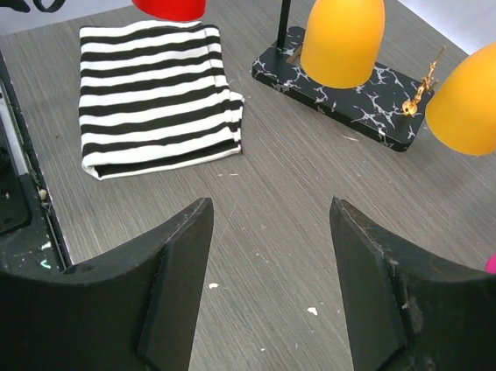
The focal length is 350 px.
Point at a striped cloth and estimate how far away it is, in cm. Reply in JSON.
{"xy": [159, 108], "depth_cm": 47.3}
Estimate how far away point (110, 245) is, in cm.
37.1
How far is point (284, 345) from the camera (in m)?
0.334
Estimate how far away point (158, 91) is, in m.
0.489
